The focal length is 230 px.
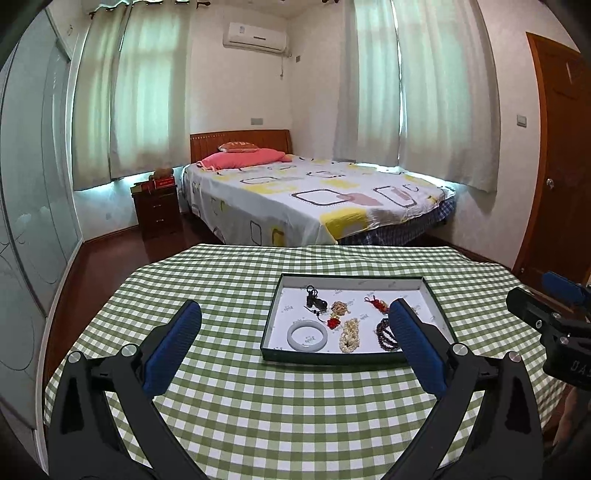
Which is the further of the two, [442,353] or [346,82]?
[346,82]

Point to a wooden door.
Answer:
[561,166]

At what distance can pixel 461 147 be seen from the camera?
1.290 m

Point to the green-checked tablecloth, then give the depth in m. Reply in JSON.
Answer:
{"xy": [236, 406], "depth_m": 0.245}

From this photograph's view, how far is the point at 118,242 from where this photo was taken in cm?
183.9

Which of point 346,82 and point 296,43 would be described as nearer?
point 346,82

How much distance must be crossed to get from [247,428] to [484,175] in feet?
6.206

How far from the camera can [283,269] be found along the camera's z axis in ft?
1.900

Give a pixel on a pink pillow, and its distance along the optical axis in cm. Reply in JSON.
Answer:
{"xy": [243, 158], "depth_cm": 213.6}

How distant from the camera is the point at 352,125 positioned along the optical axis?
202.1 centimetres

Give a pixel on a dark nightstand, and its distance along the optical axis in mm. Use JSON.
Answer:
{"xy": [159, 210], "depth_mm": 1882}

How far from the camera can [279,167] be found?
1936 millimetres

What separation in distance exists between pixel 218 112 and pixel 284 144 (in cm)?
100.9

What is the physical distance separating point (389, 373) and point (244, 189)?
103.2 cm

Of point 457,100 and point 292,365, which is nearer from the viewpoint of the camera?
point 292,365

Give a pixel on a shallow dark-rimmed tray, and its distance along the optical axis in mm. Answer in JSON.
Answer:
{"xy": [424, 282], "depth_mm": 454}

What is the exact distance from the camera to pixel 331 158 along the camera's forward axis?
2.492 metres

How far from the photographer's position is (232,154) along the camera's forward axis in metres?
2.139

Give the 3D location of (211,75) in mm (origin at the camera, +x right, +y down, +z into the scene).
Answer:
(-995, -1904, 2028)

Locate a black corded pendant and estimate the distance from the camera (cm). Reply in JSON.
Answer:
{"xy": [314, 300], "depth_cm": 44.9}

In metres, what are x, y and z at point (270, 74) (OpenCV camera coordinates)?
(-0.343, -2.206, 2.463)

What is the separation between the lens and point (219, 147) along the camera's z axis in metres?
2.299

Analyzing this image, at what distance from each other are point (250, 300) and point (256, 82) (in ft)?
9.592
